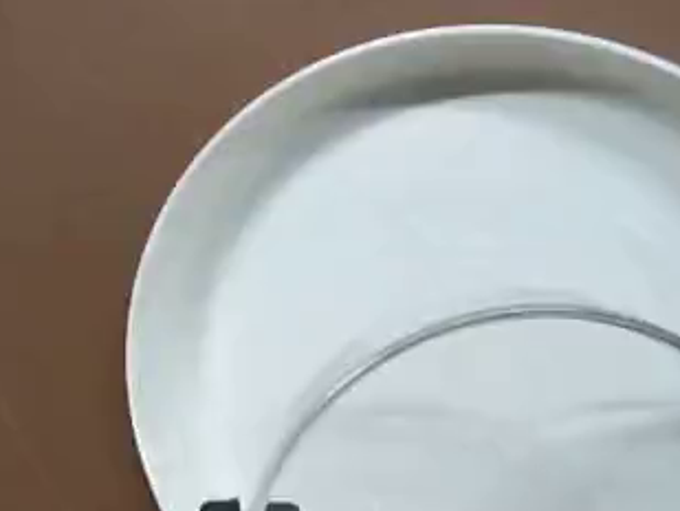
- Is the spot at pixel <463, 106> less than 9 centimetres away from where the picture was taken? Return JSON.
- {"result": false}
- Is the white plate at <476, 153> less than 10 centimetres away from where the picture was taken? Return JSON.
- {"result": false}
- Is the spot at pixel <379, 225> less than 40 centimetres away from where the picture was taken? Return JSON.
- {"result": true}
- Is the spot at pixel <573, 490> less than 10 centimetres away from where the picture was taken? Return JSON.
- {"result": false}
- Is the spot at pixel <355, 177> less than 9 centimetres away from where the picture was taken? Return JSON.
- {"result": false}
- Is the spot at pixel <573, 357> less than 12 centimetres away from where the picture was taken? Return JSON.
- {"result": false}
